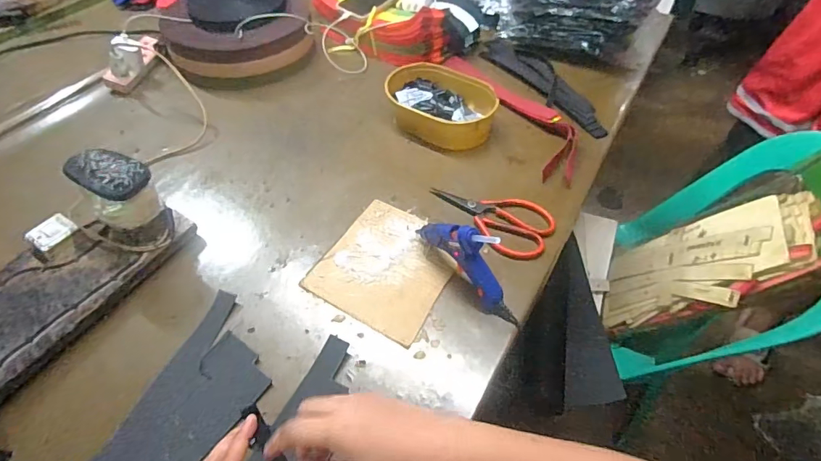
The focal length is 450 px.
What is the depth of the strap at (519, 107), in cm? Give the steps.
Opposite edges: (458, 56), (568, 186)
Real size ≈ 28.8 cm
Apparent size = √((568 - 458)² + (186 - 56)²) = 170 px
Depth = focal length · real size / apparent size = 450 · 28.8 / 170 = 76.2 cm
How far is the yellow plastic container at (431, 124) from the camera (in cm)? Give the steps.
Opposite edges: (383, 85), (492, 126)
Real size ≈ 19.0 cm
Apparent size = √((492 - 383)² + (126 - 85)²) = 116 px
Depth = focal length · real size / apparent size = 450 · 19.0 / 116 = 73.7 cm
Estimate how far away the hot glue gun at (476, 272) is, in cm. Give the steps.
Opposite edges: (429, 223), (517, 325)
Real size ≈ 15.7 cm
Apparent size = √((517 - 429)² + (325 - 223)²) = 135 px
Depth = focal length · real size / apparent size = 450 · 15.7 / 135 = 52.3 cm
